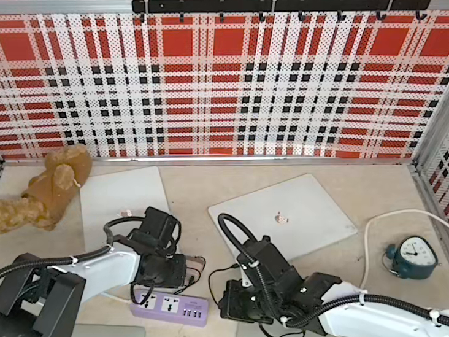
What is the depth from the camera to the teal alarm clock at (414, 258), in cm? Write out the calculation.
Edge pixels: (393, 268), (434, 248)
Physical size ≈ 10.2 cm
Apparent size = √((434 - 393)² + (268 - 248)²) = 46 px
Focal length ≈ 450 px
Depth = focal length · physical size / apparent size = 450 · 10.2 / 46 = 99.8 cm
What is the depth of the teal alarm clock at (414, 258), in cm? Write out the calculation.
Edge pixels: (404, 238), (424, 279)
Physical size ≈ 9.7 cm
Apparent size = √((424 - 404)² + (279 - 238)²) = 46 px
Depth = focal length · physical size / apparent size = 450 · 9.7 / 46 = 94.9 cm
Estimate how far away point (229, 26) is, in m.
0.98
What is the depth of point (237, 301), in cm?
78.1
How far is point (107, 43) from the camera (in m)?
1.01
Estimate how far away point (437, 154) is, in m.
1.21
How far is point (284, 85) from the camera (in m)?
1.11
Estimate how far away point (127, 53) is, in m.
1.03
